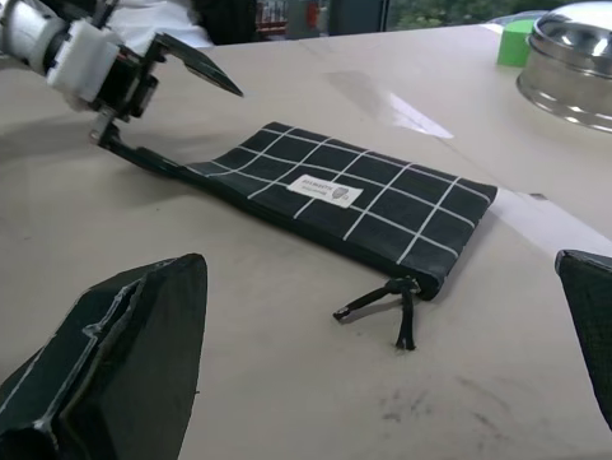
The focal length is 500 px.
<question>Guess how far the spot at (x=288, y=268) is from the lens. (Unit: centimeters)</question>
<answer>Looks like 32.4 cm.</answer>
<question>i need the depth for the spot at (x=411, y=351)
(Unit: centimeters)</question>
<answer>About 27.2 cm from the camera.</answer>
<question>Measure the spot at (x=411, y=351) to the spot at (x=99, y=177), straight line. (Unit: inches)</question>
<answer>Straight line: 10.7 in.</answer>
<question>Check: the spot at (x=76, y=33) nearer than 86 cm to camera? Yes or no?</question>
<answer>yes</answer>
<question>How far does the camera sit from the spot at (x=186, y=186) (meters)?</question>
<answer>Estimated at 0.397 m.</answer>
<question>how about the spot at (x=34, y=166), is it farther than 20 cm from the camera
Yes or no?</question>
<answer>yes</answer>
